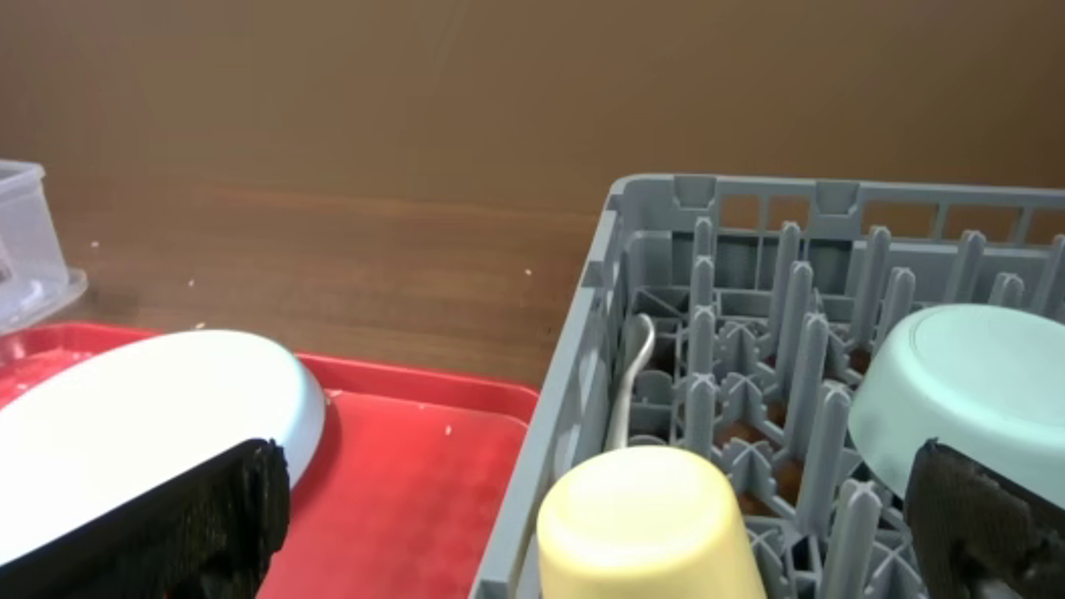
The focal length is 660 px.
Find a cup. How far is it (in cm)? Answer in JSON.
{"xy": [644, 539], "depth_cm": 16.8}
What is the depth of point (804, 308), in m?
0.369
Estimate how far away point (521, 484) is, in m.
0.207
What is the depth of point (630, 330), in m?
0.408
